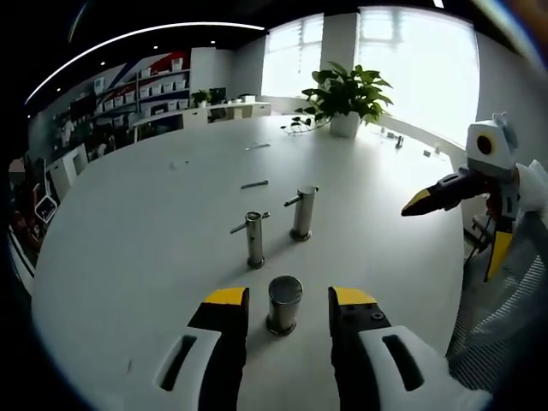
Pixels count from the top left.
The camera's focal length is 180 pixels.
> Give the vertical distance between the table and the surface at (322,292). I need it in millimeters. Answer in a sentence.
Its height is 0 millimeters.
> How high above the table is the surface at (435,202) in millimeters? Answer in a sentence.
Its height is 79 millimeters.
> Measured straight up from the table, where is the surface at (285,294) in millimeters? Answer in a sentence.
It's 64 millimeters up.
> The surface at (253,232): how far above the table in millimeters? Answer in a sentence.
Its height is 51 millimeters.
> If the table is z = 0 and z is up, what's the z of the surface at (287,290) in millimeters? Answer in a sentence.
It's 64 millimeters up.
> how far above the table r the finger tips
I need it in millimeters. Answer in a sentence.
The drop is 44 millimeters.
